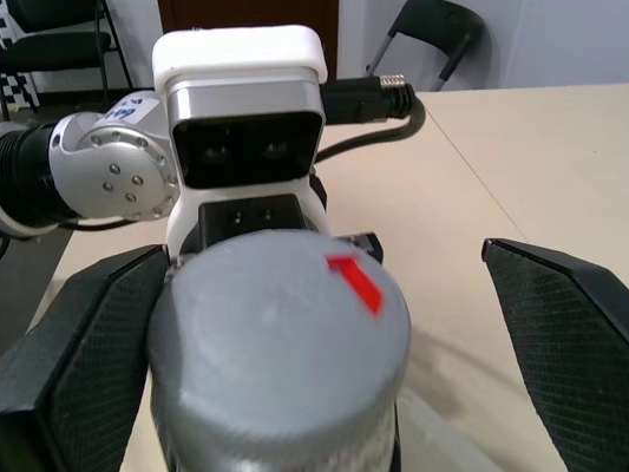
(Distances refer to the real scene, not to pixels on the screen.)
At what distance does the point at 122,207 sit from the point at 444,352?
0.710 ft

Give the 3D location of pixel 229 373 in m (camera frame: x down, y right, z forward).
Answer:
(0.022, -0.013, 0.074)

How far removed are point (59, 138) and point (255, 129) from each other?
0.465ft

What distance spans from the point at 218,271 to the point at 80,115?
17.9cm

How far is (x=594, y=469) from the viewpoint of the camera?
0.071 metres

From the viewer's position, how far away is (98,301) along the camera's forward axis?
0.066m

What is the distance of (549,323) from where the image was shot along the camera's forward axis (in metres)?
0.081

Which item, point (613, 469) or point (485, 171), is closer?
point (613, 469)

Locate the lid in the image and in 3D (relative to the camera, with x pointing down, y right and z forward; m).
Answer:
[276, 318], at (0.014, -0.006, 0.080)

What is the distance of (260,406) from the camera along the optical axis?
70 mm

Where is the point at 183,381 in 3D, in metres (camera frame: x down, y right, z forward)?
(0.023, -0.021, 0.074)

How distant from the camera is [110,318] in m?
0.068

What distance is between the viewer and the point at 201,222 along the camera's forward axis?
150 mm

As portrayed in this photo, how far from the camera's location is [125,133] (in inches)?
8.23

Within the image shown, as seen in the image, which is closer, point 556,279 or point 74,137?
point 556,279

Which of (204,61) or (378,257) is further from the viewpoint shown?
(378,257)

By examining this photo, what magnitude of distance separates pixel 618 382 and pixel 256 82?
0.319 ft

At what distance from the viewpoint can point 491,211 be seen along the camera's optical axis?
1.411 ft
